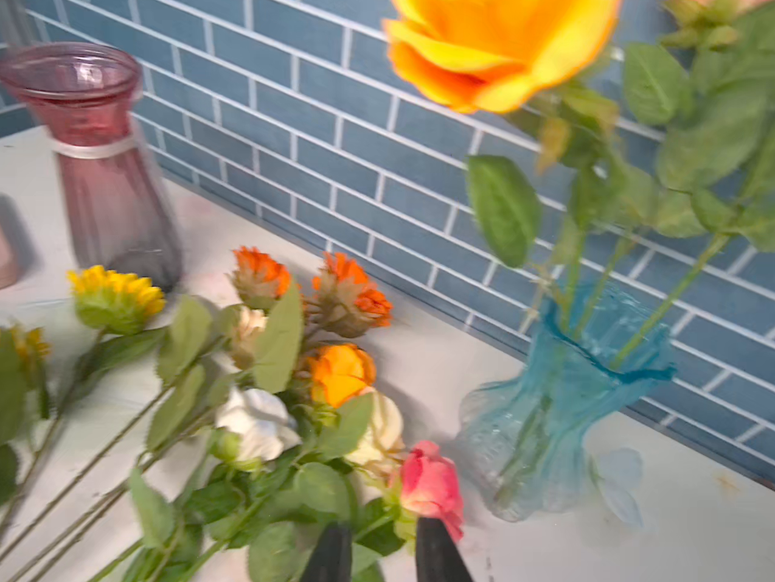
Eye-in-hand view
**Question:** Would a person facing the camera need to reach to their left to get the aqua vase?
**Answer:** yes

**Question:** Placing a thin print of this photo face down on a lightbox and looking down through the paper, which side would the aqua vase appear on: right or left?
**Answer:** left

